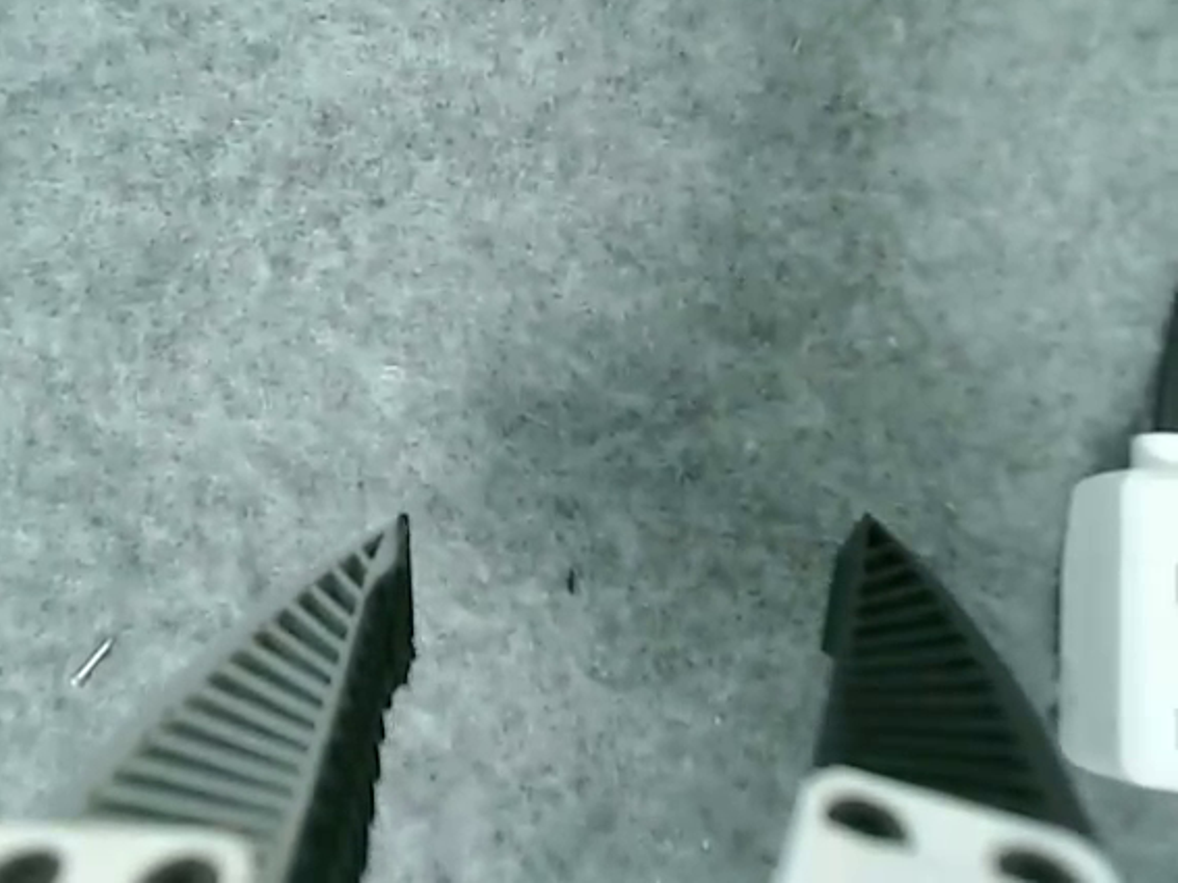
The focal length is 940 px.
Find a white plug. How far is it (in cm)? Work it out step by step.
Position in the image: (1120, 555)
Endpoints: (1118, 472), (1118, 778)
Span in the image = 778 - 472 = 306 px
Real span ≈ 4.8 cm
Distance from the camera = focal length · real span / span in the image = 940 · 4.8 / 306 = 14.7 cm
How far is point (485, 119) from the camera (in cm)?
17.5
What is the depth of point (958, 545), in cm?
16.7
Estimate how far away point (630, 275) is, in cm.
17.2
